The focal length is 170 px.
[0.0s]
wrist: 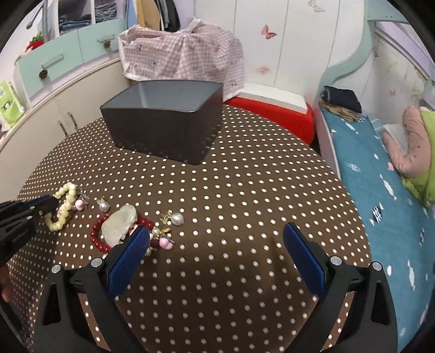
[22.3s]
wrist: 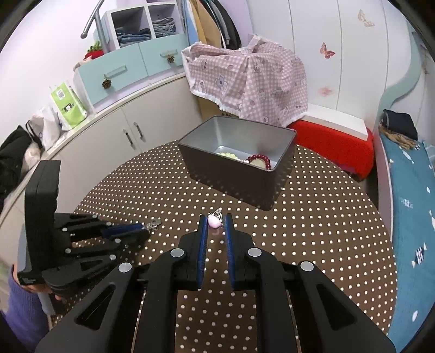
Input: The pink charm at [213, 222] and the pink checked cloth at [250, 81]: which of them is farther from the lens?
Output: The more distant is the pink checked cloth.
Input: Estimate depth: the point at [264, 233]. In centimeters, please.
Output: Roughly 18.6 centimetres.
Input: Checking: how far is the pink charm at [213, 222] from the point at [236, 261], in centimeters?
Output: approx 4.9 centimetres
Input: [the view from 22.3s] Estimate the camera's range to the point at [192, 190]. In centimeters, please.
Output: Maybe 25.7 centimetres.
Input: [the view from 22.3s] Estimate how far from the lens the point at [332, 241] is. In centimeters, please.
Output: About 15.4 centimetres from the camera.
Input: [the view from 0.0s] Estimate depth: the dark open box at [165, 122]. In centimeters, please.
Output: Around 15.8 centimetres.
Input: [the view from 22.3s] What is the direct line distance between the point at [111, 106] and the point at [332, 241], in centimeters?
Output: Best guess: 98.2 centimetres.
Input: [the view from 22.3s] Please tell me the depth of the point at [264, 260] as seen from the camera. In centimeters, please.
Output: I'd say 7.1 centimetres.
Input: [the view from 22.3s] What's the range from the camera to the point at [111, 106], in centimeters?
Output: Looks like 69.4 centimetres.
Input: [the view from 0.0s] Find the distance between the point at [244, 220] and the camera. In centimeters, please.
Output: Estimated at 15.1 centimetres.
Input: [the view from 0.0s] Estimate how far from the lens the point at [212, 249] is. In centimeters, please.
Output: Maybe 13.4 centimetres.
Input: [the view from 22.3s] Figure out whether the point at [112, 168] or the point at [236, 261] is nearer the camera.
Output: The point at [236, 261] is the nearer one.
